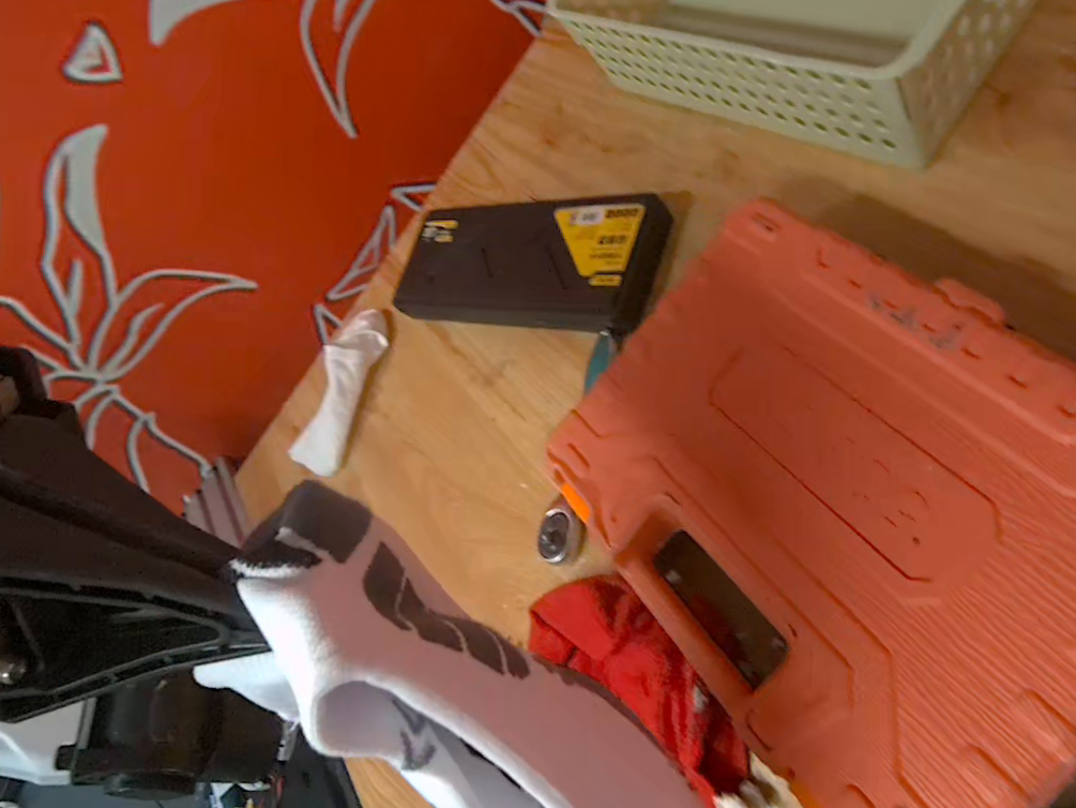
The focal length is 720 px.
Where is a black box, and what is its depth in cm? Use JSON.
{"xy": [541, 259], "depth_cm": 52.4}
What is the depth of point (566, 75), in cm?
62.2
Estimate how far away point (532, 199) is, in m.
0.592
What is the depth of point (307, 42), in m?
0.614
